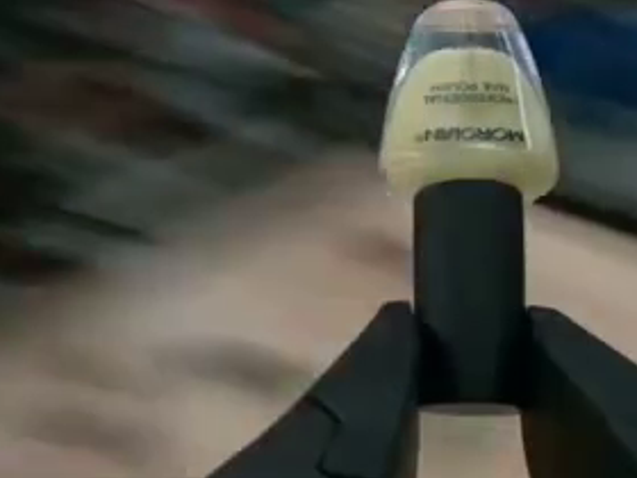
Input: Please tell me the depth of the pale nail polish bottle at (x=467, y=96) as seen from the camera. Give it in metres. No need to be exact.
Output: 0.11
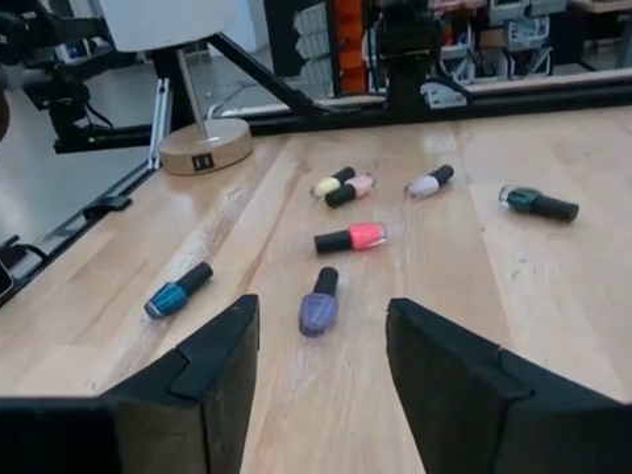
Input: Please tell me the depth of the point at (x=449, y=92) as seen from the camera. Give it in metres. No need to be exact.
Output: 0.65
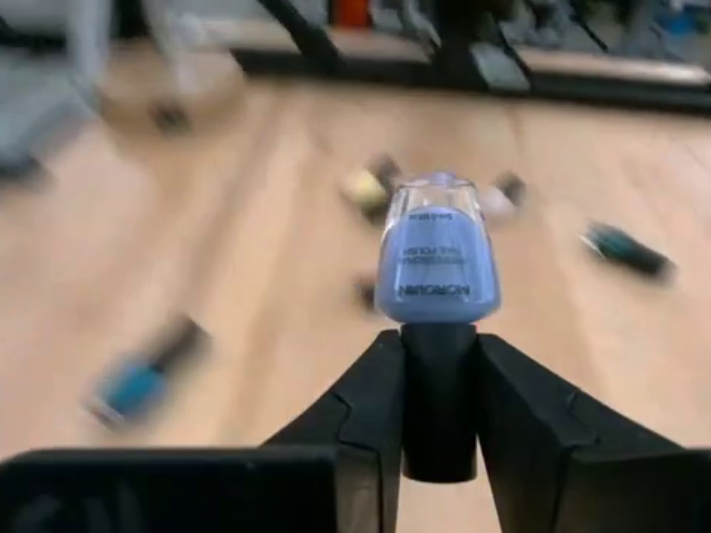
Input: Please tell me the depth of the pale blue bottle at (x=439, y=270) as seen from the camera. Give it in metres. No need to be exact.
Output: 0.09
